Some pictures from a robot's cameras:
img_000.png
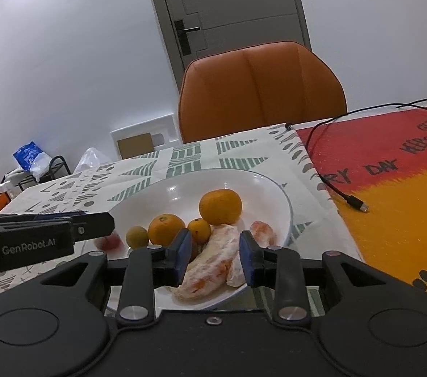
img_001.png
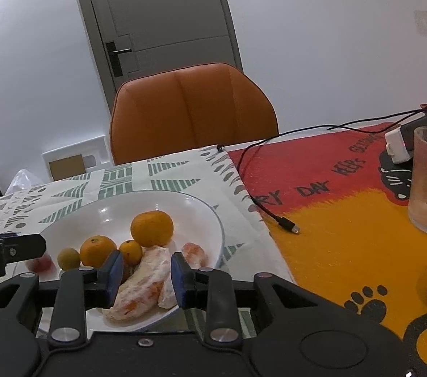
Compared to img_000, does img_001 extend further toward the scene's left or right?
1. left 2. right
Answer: 2. right
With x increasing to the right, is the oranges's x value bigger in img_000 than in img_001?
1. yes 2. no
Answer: 1. yes
